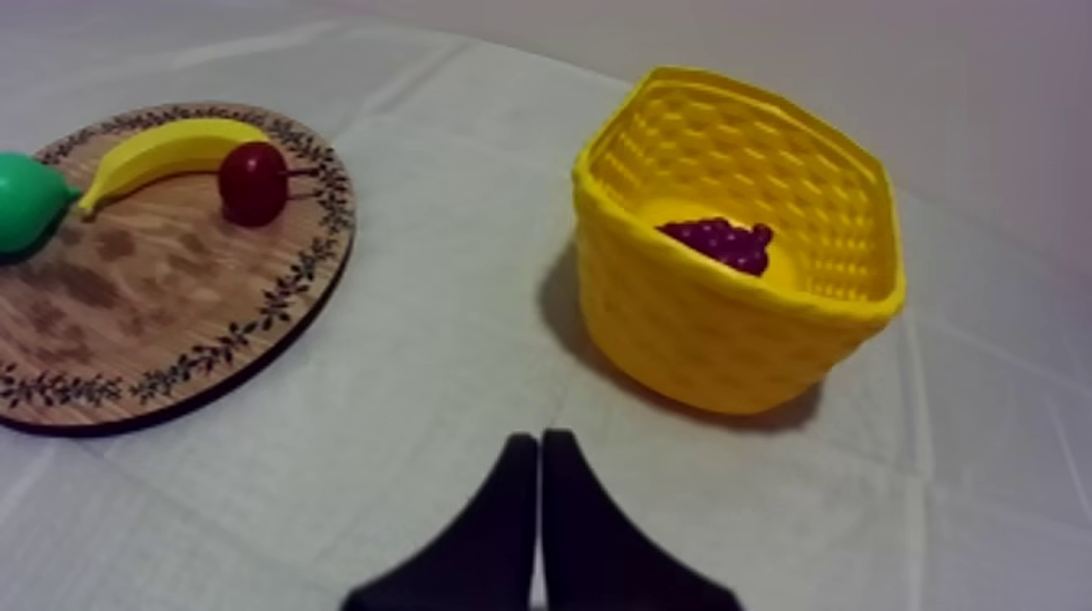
Give the pixel coordinates of a yellow basket. (699, 350)
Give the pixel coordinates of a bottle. No bottle visible
